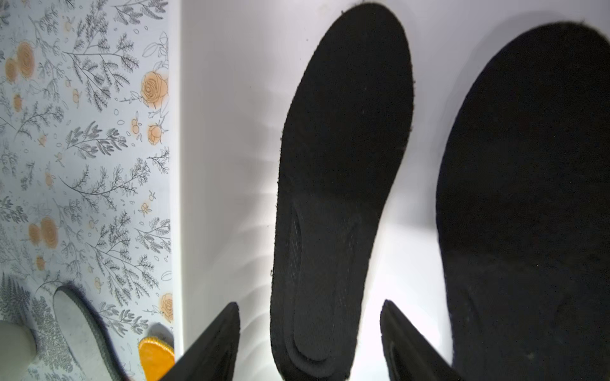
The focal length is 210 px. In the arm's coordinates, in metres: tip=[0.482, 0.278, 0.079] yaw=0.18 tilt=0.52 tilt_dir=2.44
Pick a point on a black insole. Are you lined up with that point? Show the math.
Black insole: at (348, 119)
Going straight down, the gripper lands at: (333, 270)
Gap right in the image ≈ 0.009 m
Gap up in the image ≈ 0.088 m
Image right, in the arm's axes = (cos(yaw), sin(yaw)) = (cos(0.18), sin(0.18)) = (0.984, 0.179)
Image up, in the arm's axes = (-sin(yaw), cos(yaw)) = (-0.179, 0.984)
Move = gap right · image right + gap up · image up = 0.009 · (0.984, 0.179) + 0.088 · (-0.179, 0.984) = (-0.007, 0.088) m
New position = tip + move = (0.482, 0.278) + (-0.007, 0.088) = (0.475, 0.366) m
Length of the move = √((-0.007)² + 0.088²) = 0.088 m
Lined up (within 0.02 m)? 0.088 ≥ 0.02, so no
